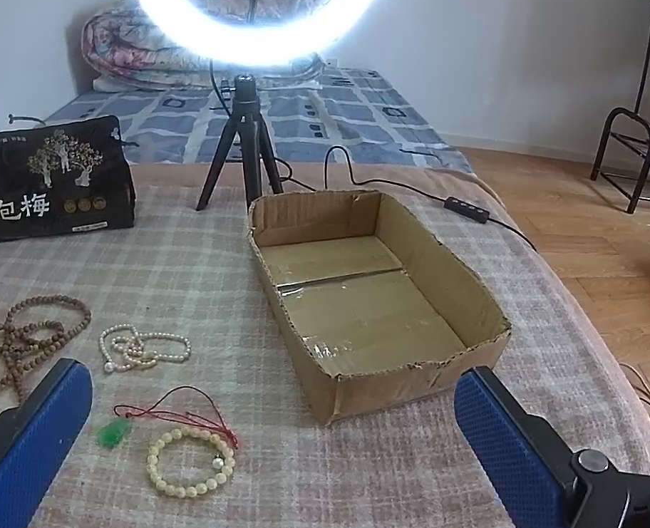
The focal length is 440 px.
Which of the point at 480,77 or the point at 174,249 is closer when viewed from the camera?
the point at 174,249

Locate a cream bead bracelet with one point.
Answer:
[189, 462]

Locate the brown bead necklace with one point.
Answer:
(31, 346)

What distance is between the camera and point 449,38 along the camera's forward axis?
1.603 meters

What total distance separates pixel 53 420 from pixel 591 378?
0.443 meters

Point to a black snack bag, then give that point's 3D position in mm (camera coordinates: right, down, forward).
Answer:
(45, 189), at (-338, -87, 451)

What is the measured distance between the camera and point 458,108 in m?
1.794

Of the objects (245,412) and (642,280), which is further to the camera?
(642,280)

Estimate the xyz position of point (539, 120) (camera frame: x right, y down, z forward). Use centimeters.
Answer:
(104.6, -65.5, 184.0)

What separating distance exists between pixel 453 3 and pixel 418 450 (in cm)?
176.0

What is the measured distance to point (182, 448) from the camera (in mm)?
286

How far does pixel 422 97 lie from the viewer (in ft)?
5.763

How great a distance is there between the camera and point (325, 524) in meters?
0.252

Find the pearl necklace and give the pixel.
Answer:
(143, 348)

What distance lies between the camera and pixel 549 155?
1947 mm

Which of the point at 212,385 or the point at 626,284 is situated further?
the point at 626,284

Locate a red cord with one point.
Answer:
(117, 433)

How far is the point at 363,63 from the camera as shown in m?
1.650

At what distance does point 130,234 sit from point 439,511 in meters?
0.452

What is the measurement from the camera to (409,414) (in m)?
0.334

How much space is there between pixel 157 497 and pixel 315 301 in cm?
23.9

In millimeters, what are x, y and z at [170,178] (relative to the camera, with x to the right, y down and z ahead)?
(-234, -130, 630)
